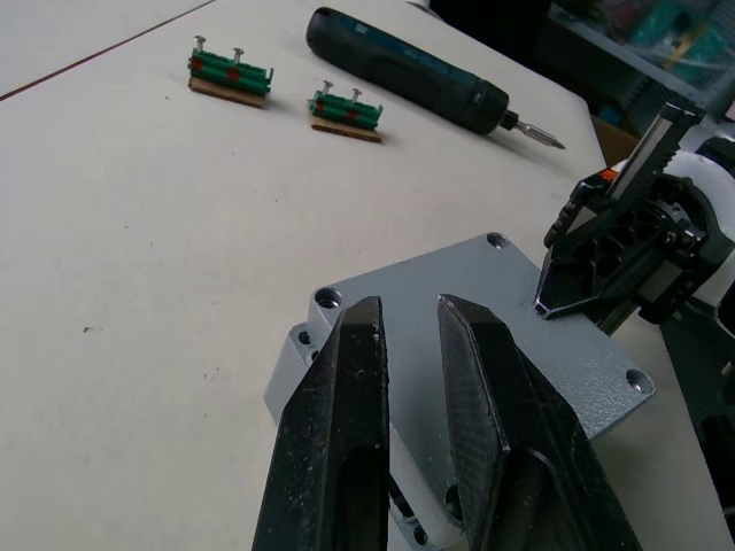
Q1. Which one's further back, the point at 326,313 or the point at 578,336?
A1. the point at 578,336

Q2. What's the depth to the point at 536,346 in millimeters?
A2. 138 millimeters

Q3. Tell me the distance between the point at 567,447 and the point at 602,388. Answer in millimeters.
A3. 84 millimeters

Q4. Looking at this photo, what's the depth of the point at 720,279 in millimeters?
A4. 187 millimeters

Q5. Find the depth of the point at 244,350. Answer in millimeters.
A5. 169 millimeters

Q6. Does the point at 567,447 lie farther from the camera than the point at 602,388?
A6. no

